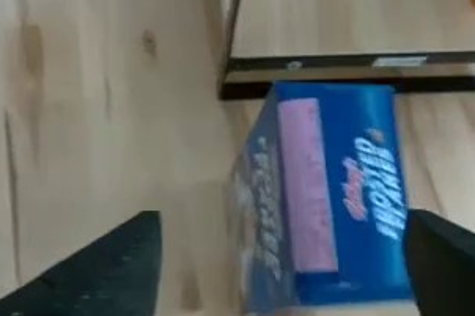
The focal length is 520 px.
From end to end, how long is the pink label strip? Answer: 2.2 inches.
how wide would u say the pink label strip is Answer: 0.5 inches.
